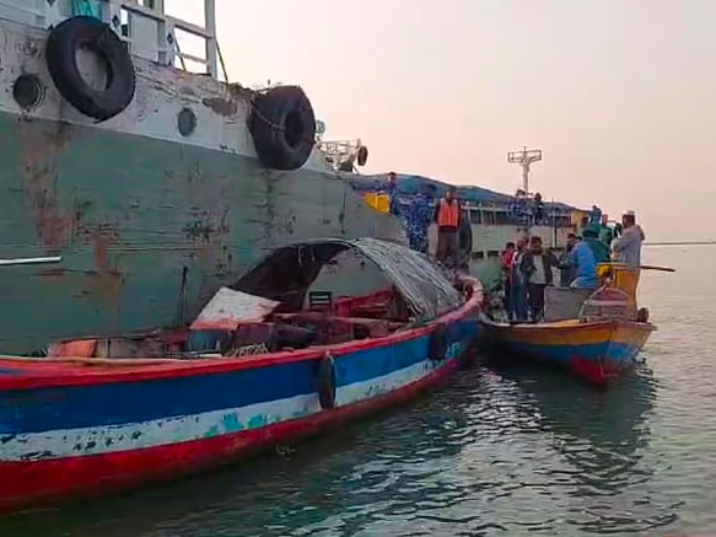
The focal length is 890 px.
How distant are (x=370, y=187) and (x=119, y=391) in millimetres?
15178

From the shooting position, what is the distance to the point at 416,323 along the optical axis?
10988 millimetres

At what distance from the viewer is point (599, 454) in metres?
9.11

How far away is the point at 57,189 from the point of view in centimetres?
954

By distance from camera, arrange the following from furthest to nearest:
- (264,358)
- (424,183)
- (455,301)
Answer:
(424,183) → (455,301) → (264,358)

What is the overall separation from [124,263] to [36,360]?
3523 mm

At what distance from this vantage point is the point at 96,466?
6750 millimetres

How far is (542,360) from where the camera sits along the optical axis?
44.0 feet

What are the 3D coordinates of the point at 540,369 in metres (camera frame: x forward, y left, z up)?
(13.64, -2.77, -1.53)

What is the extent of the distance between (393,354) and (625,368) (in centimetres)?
498

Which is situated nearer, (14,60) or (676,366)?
(14,60)

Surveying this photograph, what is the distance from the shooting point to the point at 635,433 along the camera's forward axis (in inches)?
392

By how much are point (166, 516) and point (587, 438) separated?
4.90m

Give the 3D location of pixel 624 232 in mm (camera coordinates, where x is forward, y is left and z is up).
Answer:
(14138, -4181, 559)

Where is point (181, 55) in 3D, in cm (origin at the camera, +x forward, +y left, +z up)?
(1268, 252, 303)

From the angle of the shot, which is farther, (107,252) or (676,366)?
(676,366)

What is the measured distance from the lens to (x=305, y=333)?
1046cm

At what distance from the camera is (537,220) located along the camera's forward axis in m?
32.0

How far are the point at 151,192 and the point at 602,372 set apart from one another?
20.9ft

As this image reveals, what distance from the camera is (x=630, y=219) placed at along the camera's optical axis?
14203 mm

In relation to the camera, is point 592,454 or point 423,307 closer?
point 592,454

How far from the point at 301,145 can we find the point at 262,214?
1.23m

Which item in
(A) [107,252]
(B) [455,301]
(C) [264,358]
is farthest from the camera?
(B) [455,301]
